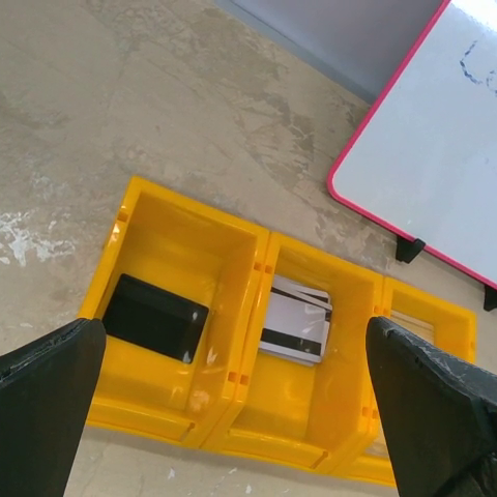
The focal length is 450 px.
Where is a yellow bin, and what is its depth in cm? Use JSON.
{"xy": [296, 419], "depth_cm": 42.0}
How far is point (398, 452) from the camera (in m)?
0.117
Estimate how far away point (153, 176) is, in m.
0.425
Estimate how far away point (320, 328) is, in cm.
43.6
